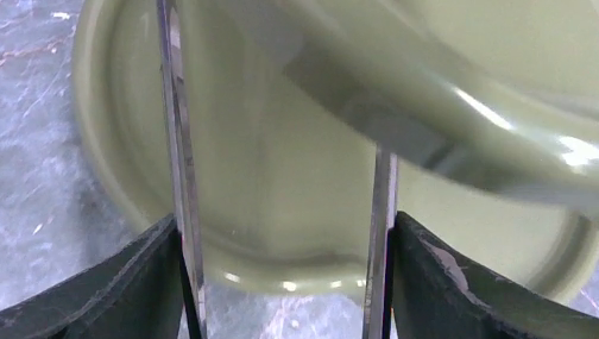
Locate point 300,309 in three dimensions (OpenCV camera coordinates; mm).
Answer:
(0, 55, 203)

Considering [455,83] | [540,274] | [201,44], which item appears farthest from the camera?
[540,274]

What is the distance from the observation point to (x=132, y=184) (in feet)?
0.571

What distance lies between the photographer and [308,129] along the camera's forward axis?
0.177 meters

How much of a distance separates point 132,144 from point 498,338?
14.3cm

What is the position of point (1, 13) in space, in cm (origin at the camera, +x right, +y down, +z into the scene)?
(-10.7, -5.6, 18.1)

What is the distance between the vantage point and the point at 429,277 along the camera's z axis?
0.101m

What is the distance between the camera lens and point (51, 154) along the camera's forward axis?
181 millimetres

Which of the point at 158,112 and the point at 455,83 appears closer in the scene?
the point at 455,83

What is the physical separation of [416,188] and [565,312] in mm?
144

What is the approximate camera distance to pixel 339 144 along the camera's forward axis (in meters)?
0.179

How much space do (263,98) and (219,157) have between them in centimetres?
2.6

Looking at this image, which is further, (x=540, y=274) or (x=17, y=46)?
(x=540, y=274)

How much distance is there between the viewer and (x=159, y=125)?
0.188m

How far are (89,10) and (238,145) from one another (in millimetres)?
71

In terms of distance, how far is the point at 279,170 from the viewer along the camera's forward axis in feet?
0.594

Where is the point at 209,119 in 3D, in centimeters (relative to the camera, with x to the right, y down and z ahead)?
(-3.1, -1.7, 17.8)

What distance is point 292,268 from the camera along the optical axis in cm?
19.1

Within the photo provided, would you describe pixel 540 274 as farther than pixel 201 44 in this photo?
Yes

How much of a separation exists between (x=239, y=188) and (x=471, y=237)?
112 mm

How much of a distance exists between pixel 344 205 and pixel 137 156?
0.076 meters

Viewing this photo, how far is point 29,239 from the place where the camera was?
0.571ft

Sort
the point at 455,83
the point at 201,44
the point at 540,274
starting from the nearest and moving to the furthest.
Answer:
the point at 455,83 → the point at 201,44 → the point at 540,274
